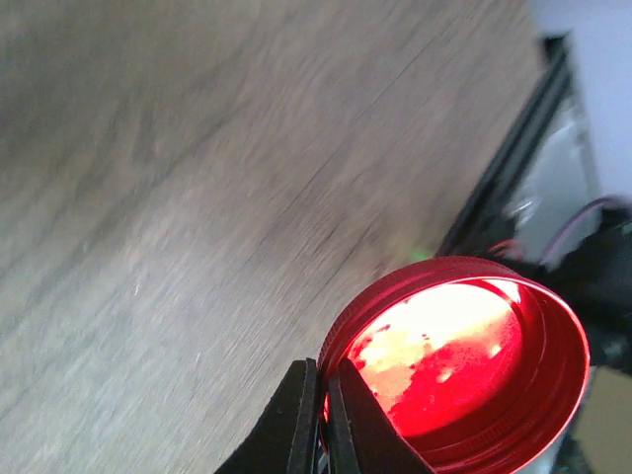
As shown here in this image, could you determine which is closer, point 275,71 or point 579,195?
point 275,71

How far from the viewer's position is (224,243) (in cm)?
19.7

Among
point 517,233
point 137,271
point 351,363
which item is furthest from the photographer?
point 517,233

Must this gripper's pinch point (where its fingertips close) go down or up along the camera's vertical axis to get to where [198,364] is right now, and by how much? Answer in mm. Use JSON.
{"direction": "down", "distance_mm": 29}

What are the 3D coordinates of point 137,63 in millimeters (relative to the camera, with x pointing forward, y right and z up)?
(160, -76, 74)

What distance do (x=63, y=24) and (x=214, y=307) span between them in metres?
0.134

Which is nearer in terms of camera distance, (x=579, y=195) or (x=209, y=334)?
(x=209, y=334)

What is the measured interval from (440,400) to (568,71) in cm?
48.1

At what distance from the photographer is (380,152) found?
0.262 meters

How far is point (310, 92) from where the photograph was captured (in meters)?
0.218

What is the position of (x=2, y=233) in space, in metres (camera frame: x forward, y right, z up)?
(0.139, -0.116, 0.003)

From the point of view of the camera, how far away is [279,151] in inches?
8.29

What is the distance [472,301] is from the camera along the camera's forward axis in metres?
0.103

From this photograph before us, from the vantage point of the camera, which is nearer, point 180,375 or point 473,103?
point 180,375

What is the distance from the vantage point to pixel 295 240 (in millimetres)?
226

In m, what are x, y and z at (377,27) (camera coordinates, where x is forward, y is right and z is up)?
(0.244, 0.037, 0.136)

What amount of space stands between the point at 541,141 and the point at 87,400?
45.9 centimetres

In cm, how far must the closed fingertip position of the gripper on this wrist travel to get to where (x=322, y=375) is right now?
1.4

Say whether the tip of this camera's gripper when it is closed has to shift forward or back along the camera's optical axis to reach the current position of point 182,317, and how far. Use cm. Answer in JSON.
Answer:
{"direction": "forward", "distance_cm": 9.2}

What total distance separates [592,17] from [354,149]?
1.171ft

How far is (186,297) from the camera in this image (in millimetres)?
187

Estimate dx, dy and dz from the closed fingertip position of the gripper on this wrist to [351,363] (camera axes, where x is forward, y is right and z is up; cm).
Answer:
(-0.8, 0.6, 0.7)

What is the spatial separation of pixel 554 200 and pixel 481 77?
218 millimetres

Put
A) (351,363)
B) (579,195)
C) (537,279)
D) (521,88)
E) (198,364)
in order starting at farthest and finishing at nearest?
(579,195)
(521,88)
(537,279)
(198,364)
(351,363)

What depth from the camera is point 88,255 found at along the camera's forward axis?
0.158 metres

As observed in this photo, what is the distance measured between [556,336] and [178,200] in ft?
0.512

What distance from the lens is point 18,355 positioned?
14.7 cm
